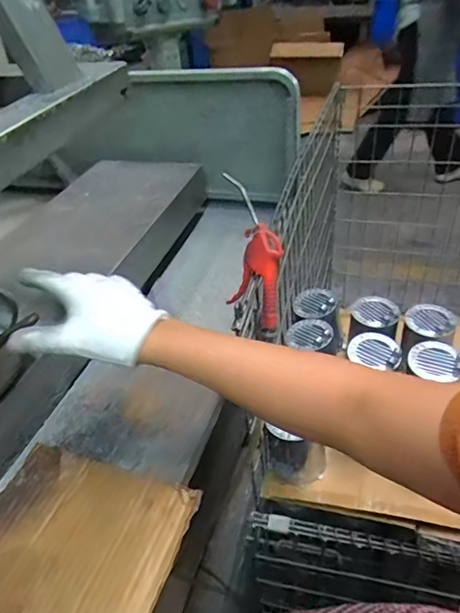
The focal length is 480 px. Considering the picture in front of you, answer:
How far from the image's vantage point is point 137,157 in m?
1.100

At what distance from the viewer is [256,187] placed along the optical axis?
1.056 metres

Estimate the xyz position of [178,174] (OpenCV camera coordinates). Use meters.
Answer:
(-0.103, -0.265, 0.954)

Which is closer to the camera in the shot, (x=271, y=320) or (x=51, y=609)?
(x=51, y=609)

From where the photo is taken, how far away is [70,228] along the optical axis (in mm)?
893

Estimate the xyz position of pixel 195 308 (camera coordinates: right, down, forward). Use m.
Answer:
(-0.061, 0.004, 0.840)

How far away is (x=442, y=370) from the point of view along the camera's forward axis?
0.757 metres

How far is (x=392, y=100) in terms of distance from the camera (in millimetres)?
1268

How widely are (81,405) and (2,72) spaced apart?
432 mm

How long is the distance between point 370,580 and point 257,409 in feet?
1.810

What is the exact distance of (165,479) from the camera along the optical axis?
50.3 centimetres

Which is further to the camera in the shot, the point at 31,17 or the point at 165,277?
the point at 165,277

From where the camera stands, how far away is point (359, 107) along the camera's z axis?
1.333 metres

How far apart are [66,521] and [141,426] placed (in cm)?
12.7

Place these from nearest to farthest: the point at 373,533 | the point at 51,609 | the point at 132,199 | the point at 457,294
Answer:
the point at 51,609 → the point at 373,533 → the point at 132,199 → the point at 457,294

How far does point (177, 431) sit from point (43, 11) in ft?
1.510

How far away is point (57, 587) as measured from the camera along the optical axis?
43.1 centimetres

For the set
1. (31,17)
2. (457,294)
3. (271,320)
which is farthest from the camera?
(457,294)

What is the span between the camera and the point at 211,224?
1.015 metres

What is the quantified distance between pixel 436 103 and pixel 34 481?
4.096 feet

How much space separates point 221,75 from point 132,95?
0.207 m

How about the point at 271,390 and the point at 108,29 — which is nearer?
the point at 271,390

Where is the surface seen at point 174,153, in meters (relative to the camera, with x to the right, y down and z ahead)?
(-0.124, -0.342, 1.068)
